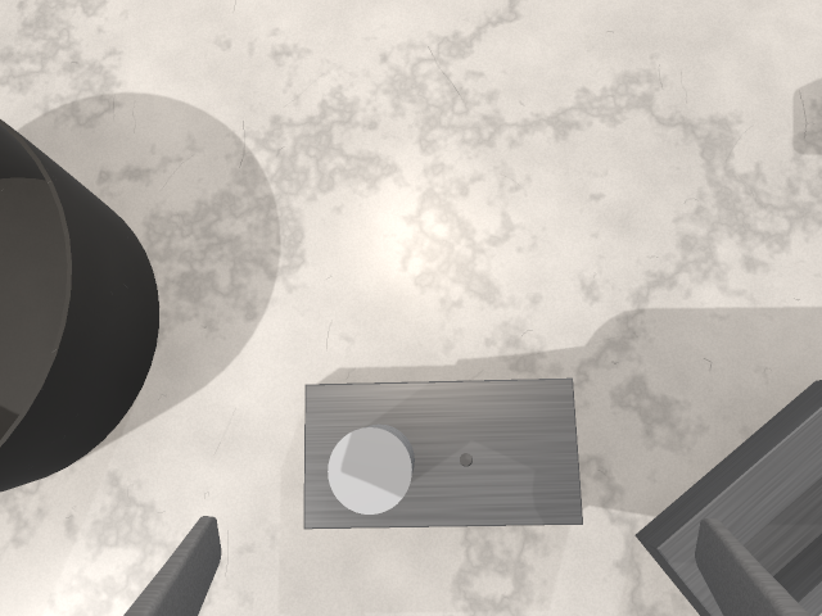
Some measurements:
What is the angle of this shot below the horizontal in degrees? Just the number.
80

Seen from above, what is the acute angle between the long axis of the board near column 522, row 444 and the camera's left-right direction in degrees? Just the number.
1

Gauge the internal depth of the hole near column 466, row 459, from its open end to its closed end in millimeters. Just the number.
3

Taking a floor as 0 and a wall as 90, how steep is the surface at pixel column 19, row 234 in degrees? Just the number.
0

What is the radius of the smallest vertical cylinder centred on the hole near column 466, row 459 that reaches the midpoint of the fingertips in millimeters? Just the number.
12

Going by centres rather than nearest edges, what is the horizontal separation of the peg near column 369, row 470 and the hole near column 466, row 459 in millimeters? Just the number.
29

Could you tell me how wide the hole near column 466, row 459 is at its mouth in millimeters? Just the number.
4

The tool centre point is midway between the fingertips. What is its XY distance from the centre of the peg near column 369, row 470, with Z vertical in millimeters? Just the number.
24

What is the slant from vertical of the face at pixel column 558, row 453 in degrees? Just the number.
90

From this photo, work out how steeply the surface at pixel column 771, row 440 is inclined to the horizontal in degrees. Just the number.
89

